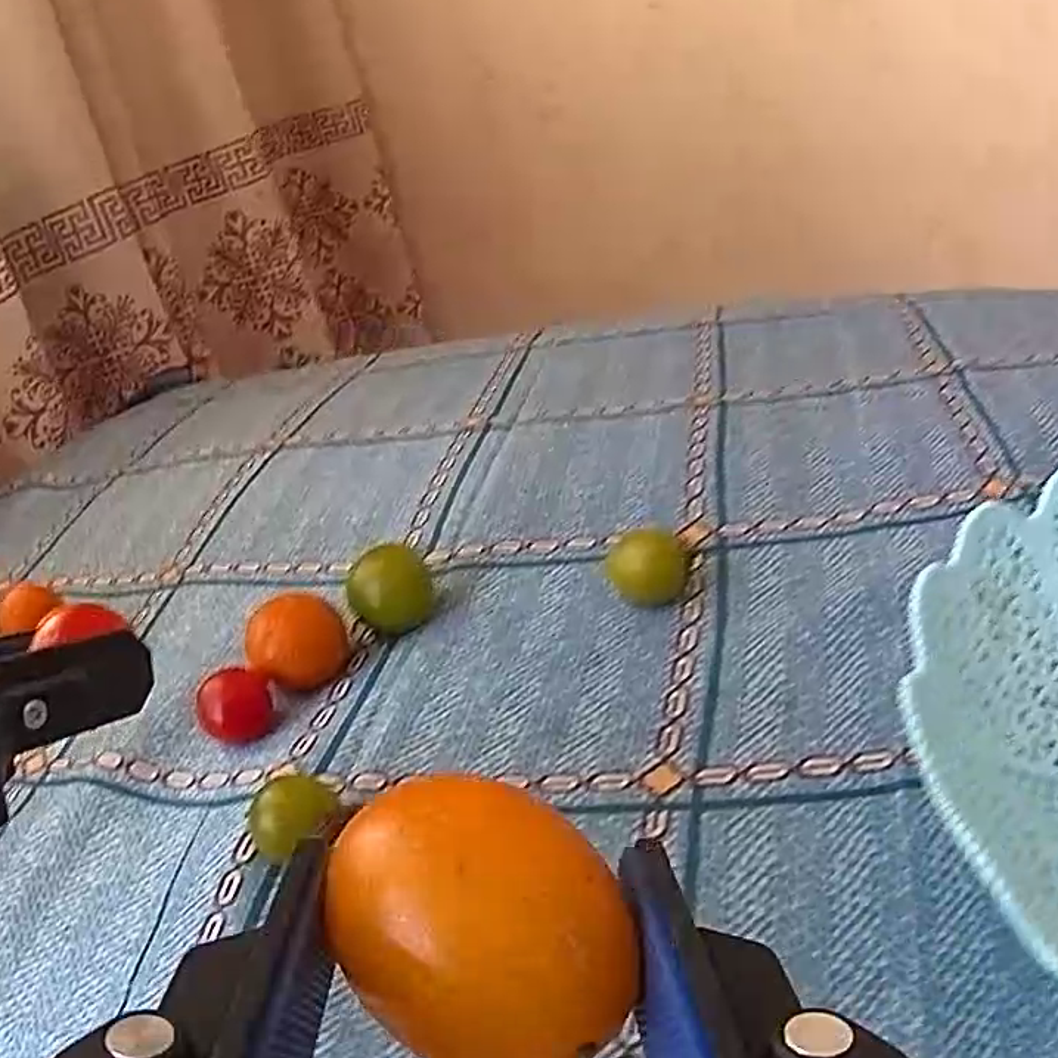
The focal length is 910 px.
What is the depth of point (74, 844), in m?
0.310
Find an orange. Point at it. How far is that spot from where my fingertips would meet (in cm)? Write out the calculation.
Where the fingertips would meet: pixel (478, 890), depth ~ 12.9 cm
Orange: pixel (481, 928), depth ~ 10.0 cm
Ahead = object depth - fingertip depth = 10.0 - 12.9 = -2.9 cm
Right of the fingertips ~ 0.0 cm
Down from the fingertips ~ -0.4 cm
Distance = sqrt(ahead**2 + right**2 + down**2) = sqrt((-2.9)**2 + 0.0**2 + (-0.4)**2) = 2.9 cm
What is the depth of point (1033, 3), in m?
0.739
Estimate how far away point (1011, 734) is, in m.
0.211
